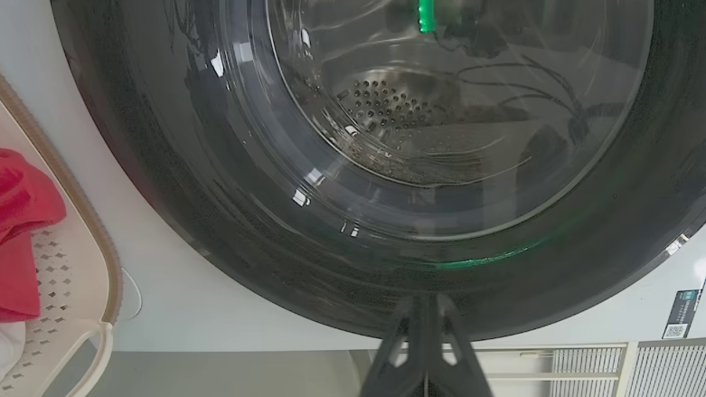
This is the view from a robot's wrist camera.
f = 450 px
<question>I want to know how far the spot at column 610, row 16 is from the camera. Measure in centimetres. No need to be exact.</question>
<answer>28 cm</answer>
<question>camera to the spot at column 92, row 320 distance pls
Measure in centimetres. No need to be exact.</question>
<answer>43 cm</answer>
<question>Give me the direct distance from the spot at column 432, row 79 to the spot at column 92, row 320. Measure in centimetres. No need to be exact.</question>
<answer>37 cm</answer>
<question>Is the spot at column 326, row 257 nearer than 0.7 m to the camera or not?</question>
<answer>yes</answer>
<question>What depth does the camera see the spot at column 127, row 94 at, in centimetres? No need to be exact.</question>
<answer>34 cm</answer>
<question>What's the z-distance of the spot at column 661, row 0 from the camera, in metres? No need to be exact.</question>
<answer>0.26 m</answer>
